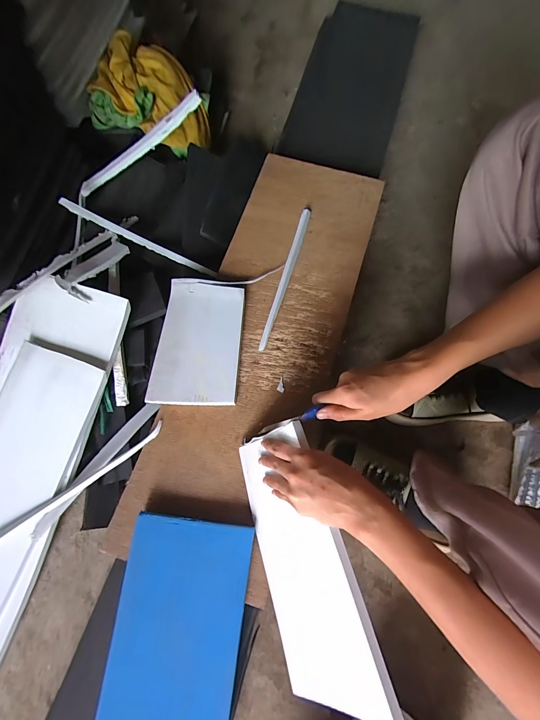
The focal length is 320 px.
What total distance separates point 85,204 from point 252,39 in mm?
730

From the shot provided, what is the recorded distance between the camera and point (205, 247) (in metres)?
0.576

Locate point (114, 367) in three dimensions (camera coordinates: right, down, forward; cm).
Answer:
(-23.2, 1.1, 47.1)

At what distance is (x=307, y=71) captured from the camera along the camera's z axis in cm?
77.6

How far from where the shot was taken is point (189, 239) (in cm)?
56.2

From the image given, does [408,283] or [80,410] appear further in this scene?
[408,283]

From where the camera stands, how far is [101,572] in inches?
18.57

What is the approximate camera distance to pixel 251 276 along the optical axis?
0.531 metres

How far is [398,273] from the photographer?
647 mm

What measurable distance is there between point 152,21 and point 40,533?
1.318 metres

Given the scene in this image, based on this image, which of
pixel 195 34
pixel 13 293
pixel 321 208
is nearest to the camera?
pixel 13 293

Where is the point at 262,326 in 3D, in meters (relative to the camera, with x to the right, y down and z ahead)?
(-0.013, -0.053, 0.505)

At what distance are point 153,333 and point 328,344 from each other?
283 mm

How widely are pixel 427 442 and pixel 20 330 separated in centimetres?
67.3

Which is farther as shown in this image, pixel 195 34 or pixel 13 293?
pixel 195 34

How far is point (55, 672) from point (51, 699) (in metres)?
0.028

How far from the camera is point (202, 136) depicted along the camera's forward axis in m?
0.637

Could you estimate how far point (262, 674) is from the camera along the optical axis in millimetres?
449

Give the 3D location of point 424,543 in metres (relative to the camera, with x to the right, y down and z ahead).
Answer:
(0.133, 0.159, 0.273)

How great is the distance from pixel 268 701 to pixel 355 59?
1.303 m

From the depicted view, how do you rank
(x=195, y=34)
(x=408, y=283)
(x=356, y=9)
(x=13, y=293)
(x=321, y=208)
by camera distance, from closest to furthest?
1. (x=13, y=293)
2. (x=321, y=208)
3. (x=408, y=283)
4. (x=356, y=9)
5. (x=195, y=34)

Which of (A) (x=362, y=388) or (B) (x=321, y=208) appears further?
(B) (x=321, y=208)

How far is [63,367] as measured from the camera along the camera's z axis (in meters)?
0.456
